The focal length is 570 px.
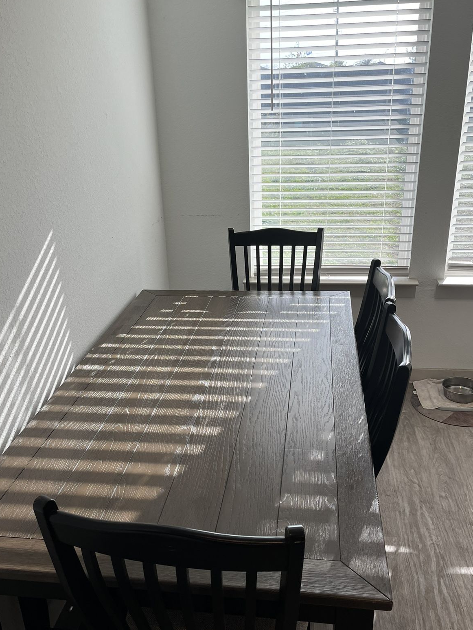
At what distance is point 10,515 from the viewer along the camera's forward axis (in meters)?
1.22

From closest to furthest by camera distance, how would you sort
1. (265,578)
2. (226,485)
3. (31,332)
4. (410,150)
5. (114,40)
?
(265,578)
(226,485)
(31,332)
(114,40)
(410,150)

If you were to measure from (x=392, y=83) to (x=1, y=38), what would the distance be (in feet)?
6.63

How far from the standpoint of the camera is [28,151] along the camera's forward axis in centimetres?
166

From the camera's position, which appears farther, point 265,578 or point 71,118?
point 71,118

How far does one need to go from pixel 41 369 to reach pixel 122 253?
907mm

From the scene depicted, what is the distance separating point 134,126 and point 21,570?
83.9 inches

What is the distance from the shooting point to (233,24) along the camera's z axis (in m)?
2.87

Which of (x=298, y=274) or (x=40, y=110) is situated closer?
(x=40, y=110)

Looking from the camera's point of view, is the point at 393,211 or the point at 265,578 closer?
the point at 265,578

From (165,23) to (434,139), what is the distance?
1484 millimetres

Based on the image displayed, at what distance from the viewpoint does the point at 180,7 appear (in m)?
2.88

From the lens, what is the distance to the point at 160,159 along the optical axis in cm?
313

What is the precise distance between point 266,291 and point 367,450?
139 cm

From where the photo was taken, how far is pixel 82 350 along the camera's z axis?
6.70 ft

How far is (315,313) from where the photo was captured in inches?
91.0

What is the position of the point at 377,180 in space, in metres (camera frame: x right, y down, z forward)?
(0.75, -0.72, 3.07)

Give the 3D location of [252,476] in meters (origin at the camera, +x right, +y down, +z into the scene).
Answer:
(0.04, 0.38, 1.31)

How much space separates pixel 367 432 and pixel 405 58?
2.16 metres

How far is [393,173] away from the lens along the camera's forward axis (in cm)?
305

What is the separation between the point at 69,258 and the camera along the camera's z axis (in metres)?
1.94

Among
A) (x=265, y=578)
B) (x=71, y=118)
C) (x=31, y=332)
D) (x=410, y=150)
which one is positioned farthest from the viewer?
(x=410, y=150)

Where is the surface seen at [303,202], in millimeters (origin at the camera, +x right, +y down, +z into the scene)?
(368, -619, 3153)
